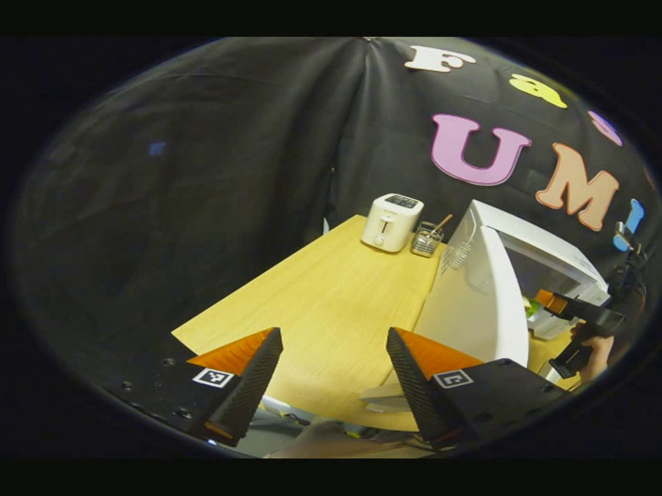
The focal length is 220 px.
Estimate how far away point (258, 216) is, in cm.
58.6
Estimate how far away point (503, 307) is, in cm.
14.1
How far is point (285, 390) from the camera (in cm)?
24.4
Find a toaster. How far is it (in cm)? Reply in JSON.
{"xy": [391, 220], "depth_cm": 54.7}
